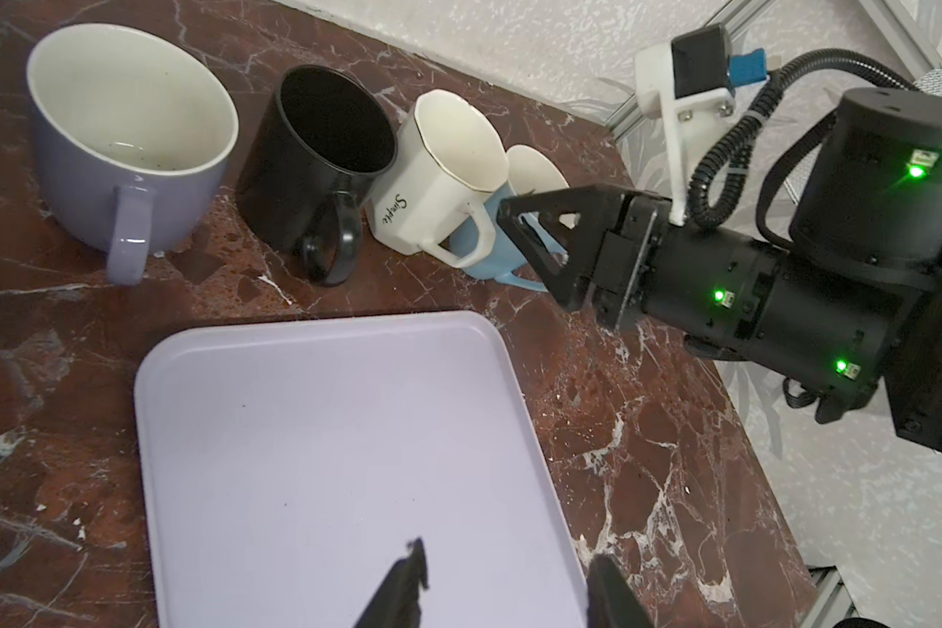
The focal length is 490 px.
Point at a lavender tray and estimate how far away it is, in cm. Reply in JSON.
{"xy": [338, 476], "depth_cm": 31.3}
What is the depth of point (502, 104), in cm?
65.0
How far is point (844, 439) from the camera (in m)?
0.677
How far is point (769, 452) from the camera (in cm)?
74.5
